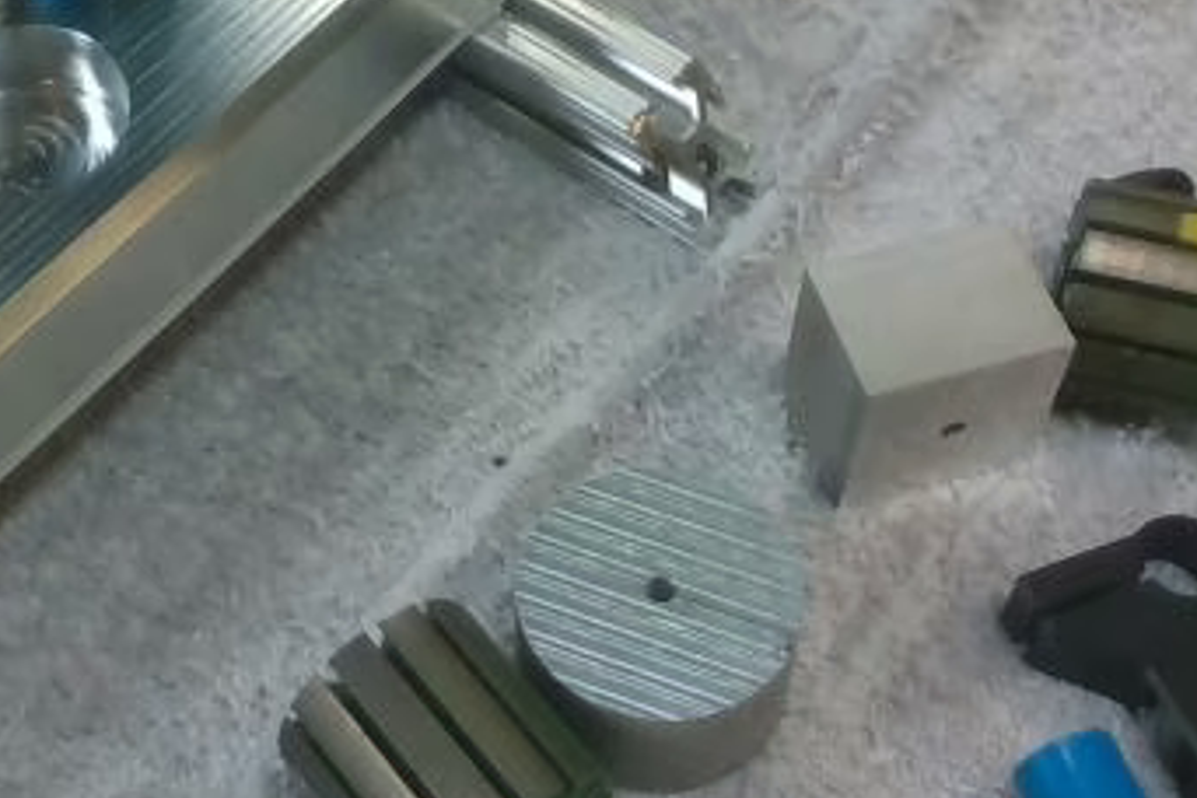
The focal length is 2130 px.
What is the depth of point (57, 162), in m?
0.367
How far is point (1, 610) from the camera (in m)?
0.379
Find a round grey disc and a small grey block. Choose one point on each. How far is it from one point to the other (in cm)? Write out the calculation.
Round grey disc: at (656, 586), depth ~ 35.0 cm
Small grey block: at (929, 358), depth ~ 36.3 cm
Gap in the image plane ~ 6.1 cm
Depth gap = 36.3 - 35.0 = 1.3 cm
Straight-line distance = sqrt(gap in the image plane**2 + depth gap**2) = sqrt(6.1**2 + 1.3**2) = 6.2 cm
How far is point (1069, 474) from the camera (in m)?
0.391
